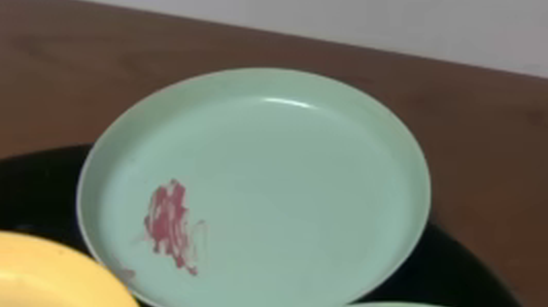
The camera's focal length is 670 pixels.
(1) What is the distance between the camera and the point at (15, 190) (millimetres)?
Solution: Roughly 381 mm from the viewpoint.
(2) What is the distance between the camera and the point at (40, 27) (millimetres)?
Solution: Roughly 595 mm from the viewpoint.
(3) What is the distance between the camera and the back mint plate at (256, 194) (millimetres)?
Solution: Roughly 379 mm from the viewpoint.
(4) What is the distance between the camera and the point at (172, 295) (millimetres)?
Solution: Roughly 328 mm from the viewpoint.
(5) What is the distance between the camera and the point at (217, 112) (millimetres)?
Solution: Roughly 416 mm from the viewpoint.
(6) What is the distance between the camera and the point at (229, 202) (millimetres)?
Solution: Roughly 375 mm from the viewpoint.
